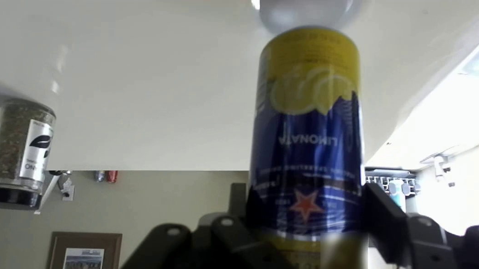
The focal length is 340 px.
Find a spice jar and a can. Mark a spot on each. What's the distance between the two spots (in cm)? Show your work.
Spice jar: pixel (11, 190), depth ≈ 27.2 cm
Can: pixel (304, 211), depth ≈ 12.8 cm
Difference in the image plane ≈ 21.0 cm
Depth difference = 27.2 − 12.8 = 14.4 cm
Distance = √(difference in the image plane² + depth difference²) = √(21.0² + 14.4²) = 25.5 cm
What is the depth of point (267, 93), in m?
0.152
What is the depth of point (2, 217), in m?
2.188
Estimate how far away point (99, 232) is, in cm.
220.6
